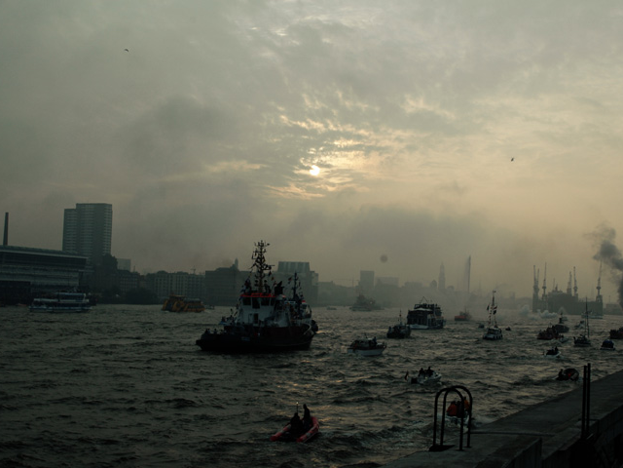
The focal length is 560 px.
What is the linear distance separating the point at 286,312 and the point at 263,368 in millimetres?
17163

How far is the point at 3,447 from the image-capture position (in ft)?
90.5

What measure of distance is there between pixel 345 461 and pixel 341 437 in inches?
169

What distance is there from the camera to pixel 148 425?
108 feet

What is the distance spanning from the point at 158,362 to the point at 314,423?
1396 inches

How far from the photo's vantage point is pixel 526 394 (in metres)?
46.3

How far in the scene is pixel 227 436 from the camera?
3086 centimetres

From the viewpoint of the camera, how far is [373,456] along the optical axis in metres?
27.1

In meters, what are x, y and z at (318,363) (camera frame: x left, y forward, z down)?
(-0.86, 65.36, 15.16)

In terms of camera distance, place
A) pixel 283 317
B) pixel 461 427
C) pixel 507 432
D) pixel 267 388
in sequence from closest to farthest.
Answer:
pixel 461 427 → pixel 507 432 → pixel 267 388 → pixel 283 317

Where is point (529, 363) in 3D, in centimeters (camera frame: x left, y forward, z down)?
(-2793, 7104, 1661)

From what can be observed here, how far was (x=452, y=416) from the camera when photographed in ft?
111

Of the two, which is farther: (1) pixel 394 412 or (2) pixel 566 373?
(2) pixel 566 373

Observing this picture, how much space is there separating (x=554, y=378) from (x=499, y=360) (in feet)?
53.9

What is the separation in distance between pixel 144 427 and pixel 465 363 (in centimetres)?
4600

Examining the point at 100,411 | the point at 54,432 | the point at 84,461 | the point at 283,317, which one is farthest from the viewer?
the point at 283,317

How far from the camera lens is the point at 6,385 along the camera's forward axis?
44.2 m

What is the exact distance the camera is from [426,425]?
111 ft

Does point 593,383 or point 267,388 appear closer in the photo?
point 593,383

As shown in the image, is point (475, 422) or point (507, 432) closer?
point (507, 432)

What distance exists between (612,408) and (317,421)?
53.6 ft

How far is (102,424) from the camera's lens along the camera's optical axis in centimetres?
3288

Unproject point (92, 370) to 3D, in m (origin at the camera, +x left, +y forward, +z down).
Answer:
(20.93, 53.91, 13.14)
